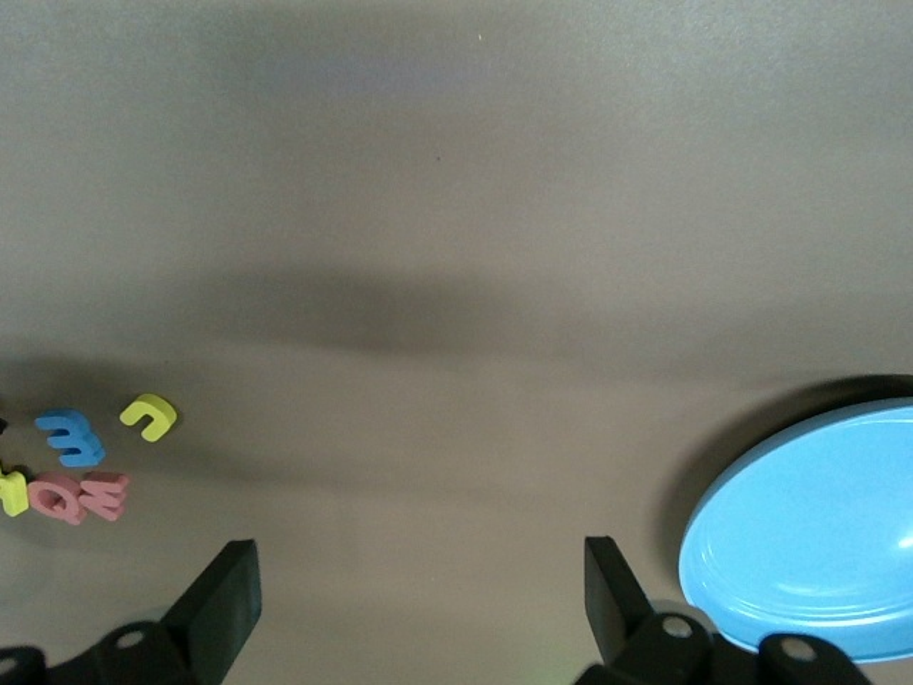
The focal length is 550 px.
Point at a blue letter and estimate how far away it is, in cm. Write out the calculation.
Pixel: (72, 435)
Edge pixels: (54, 410), (91, 467)
Size in pixels = sqrt((91 - 54)**2 + (467 - 410)**2) = 68 px
True size ~ 3.9 cm
Depth = focal length * true size / size in pixels = 550 * 3.9 / 68 = 31.5 cm
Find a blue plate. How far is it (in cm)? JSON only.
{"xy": [815, 527], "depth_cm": 30.5}
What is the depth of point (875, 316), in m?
0.245
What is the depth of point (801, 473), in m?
0.286
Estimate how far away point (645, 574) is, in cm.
34.2
